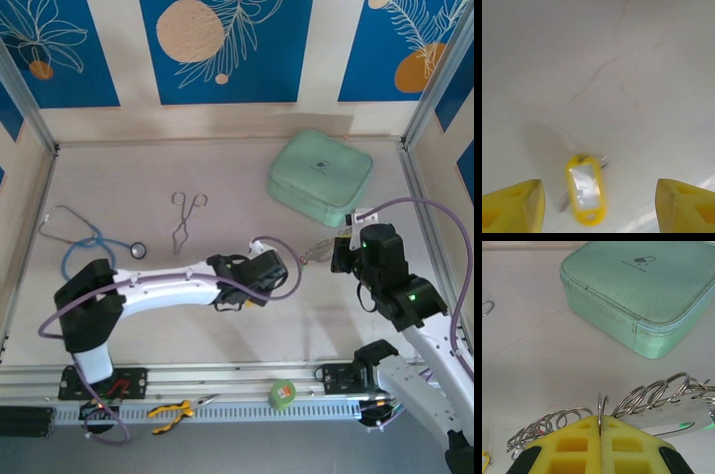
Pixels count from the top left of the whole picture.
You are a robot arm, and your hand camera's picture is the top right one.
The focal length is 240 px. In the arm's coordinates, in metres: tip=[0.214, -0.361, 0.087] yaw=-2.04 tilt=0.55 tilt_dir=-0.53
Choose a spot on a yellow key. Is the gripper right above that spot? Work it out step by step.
Yellow key: pixel (584, 188)
Going straight down, the gripper lands at: (596, 165)
Gap right in the image: about -0.008 m
Gap up in the image: about -0.015 m
Image right, in the arm's axes = (cos(yaw), sin(yaw)) = (cos(-2.04), sin(-2.04)) = (-0.452, -0.892)
Image up, in the arm's axes = (-sin(yaw), cos(yaw)) = (0.892, -0.452)
Move = gap right * image right + gap up * image up = -0.008 * (-0.452, -0.892) + (-0.015) * (0.892, -0.452) = (-0.010, 0.014) m
Goal = tip + move = (0.214, -0.361) + (-0.010, 0.014) = (0.204, -0.347) m
Length of the move = sqrt((-0.010)^2 + 0.014^2) = 0.017 m
Lined up (within 0.02 m)? 0.017 < 0.02, so yes
